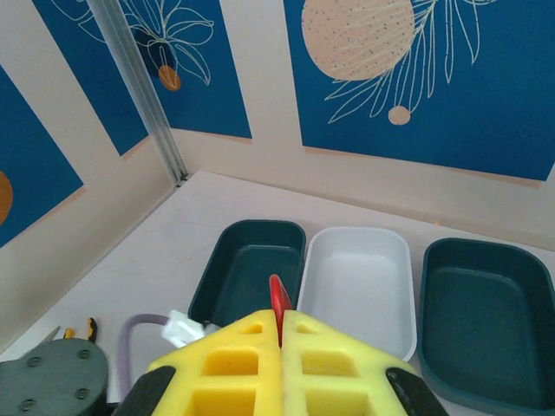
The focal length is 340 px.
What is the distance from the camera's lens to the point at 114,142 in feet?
2.562

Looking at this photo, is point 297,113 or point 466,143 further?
point 297,113

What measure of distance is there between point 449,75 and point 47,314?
813mm

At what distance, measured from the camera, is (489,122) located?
0.504m

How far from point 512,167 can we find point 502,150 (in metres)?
0.035

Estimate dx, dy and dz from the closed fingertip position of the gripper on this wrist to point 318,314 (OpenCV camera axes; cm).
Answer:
(6.9, 14.0, 46.2)

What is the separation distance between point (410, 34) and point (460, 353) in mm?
455

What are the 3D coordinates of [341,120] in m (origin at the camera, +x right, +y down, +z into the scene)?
(0.120, -0.160, 0.624)

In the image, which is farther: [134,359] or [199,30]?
[199,30]

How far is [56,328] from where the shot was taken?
0.620 meters

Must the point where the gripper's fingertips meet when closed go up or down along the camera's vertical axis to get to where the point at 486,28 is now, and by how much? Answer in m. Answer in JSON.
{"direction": "up", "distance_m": 0.264}

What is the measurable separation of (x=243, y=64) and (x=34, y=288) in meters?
0.614

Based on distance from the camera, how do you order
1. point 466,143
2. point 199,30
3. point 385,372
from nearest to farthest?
1. point 385,372
2. point 466,143
3. point 199,30

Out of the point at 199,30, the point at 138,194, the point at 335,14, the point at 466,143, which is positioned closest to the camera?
the point at 335,14

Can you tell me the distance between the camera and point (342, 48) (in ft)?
1.758

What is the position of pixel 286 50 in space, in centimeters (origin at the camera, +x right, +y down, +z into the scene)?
(1.9, -27.1, 58.4)

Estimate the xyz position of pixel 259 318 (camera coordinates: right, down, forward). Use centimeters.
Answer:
(-0.4, 2.8, 8.6)

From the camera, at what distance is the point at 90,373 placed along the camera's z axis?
21.4 cm

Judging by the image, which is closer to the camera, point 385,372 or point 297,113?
point 385,372

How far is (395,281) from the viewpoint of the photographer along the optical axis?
573 millimetres

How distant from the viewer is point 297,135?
2.286ft

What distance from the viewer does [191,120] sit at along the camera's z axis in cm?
82.0

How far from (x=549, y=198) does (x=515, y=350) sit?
245 mm

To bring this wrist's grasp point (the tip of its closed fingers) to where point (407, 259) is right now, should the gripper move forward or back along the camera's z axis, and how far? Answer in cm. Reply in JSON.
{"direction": "forward", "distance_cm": 44.4}

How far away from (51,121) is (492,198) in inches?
32.33

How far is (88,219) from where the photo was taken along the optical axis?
30.04 inches

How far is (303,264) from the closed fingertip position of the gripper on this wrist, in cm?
48.4
